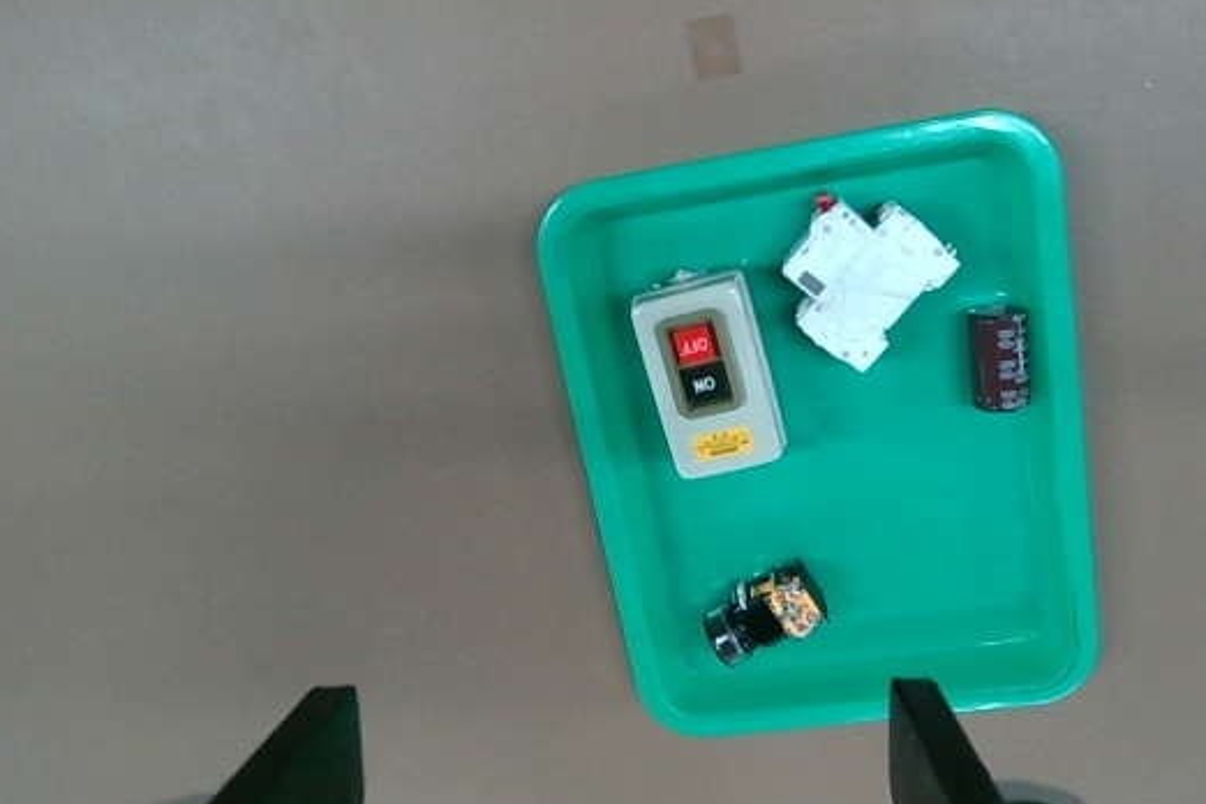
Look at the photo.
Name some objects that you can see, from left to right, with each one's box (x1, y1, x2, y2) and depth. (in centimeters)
1. green plastic tray: [538, 111, 1097, 735]; 51.0 cm
2. white circuit breaker: [631, 270, 786, 478]; 44.1 cm
3. white circuit breaker: [783, 194, 961, 372]; 43.9 cm
4. black cylindrical capacitor: [968, 305, 1030, 411]; 44.8 cm

